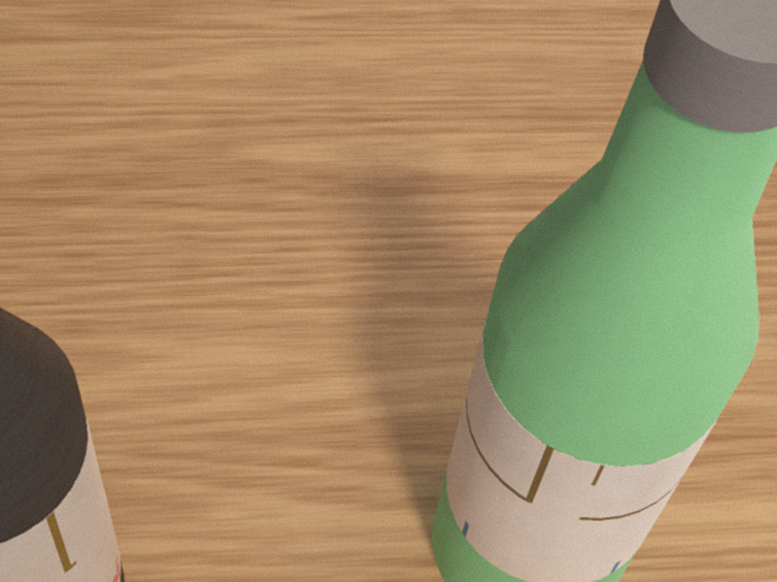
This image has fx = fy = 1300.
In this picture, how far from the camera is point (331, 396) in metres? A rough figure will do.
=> 0.43 m
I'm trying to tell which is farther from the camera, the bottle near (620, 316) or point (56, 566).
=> point (56, 566)
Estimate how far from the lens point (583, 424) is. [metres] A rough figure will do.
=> 0.29 m
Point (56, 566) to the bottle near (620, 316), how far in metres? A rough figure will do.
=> 0.15 m
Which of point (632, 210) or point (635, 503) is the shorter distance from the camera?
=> point (632, 210)
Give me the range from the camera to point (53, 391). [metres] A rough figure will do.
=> 0.29 m
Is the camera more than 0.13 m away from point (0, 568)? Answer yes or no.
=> yes
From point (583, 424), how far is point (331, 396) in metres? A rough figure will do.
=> 0.16 m
